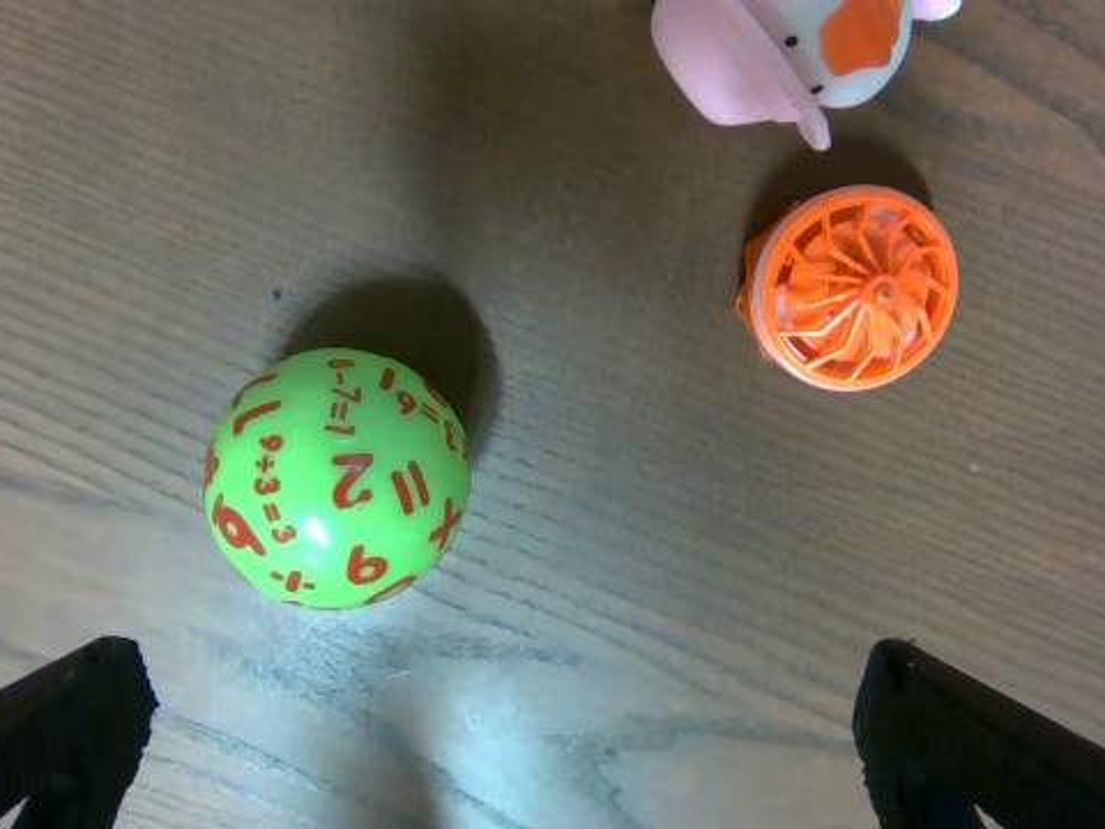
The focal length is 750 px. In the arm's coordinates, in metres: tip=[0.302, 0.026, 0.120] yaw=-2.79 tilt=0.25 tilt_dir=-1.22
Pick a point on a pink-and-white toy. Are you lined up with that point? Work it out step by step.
Pink-and-white toy: at (772, 58)
Going straight down, the gripper lands at: (486, 439)
Error right in the picture ≈ 0.062 m
Error up in the picture ≈ 0.096 m
Picture right, in the arm's axes = (cos(yaw), sin(yaw)) = (cos(-2.79), sin(-2.79)) = (-0.939, -0.344)
Picture up, in the arm's axes = (-sin(yaw), cos(yaw)) = (0.344, -0.939)
Move = error right * picture right + error up * picture up = 0.062 * (-0.939, -0.344) + 0.096 * (0.344, -0.939) = (-0.025, -0.111) m
Target = tip + move = (0.302, 0.026) + (-0.025, -0.111) = (0.277, -0.085) m
Distance to move = sqrt((-0.025)^2 + (-0.111)^2) = 0.114 m
Lined up (within 0.02 m)? 0.114 >= 0.02, so no
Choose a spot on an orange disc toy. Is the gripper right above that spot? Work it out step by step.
Orange disc toy: at (848, 291)
Going straight down, the gripper lands at: (486, 439)
Error right in the picture ≈ 0.090 m
Error up in the picture ≈ 0.046 m
Picture right, in the arm's axes = (cos(yaw), sin(yaw)) = (cos(-2.79), sin(-2.79)) = (-0.939, -0.344)
Picture up, in the arm's axes = (-sin(yaw), cos(yaw)) = (0.344, -0.939)
Move = error right * picture right + error up * picture up = 0.090 * (-0.939, -0.344) + 0.046 * (0.344, -0.939) = (-0.069, -0.074) m
Target = tip + move = (0.302, 0.026) + (-0.069, -0.074) = (0.233, -0.048) m
Distance to move = sqrt((-0.069)^2 + (-0.074)^2) = 0.101 m
Lined up (within 0.02 m)? 0.101 >= 0.02, so no
